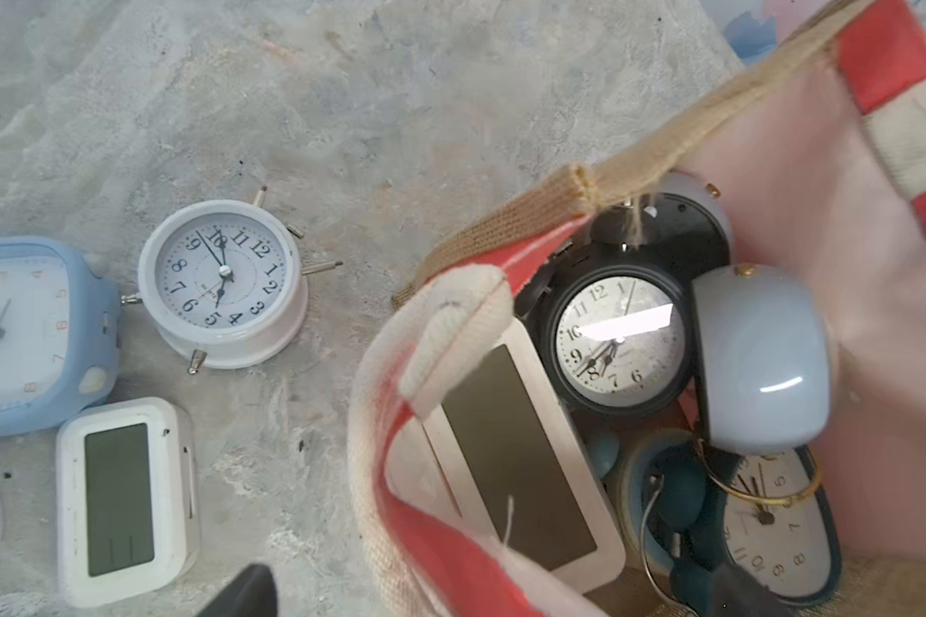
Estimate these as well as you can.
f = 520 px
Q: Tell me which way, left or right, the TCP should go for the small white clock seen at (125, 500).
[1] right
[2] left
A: [2] left
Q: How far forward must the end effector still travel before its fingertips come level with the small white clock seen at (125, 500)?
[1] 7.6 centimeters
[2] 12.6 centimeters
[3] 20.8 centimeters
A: [2] 12.6 centimeters
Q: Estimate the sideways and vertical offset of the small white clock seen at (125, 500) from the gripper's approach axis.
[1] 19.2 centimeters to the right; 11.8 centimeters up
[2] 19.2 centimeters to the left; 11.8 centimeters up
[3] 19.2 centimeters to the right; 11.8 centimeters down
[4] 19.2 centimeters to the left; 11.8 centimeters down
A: [4] 19.2 centimeters to the left; 11.8 centimeters down
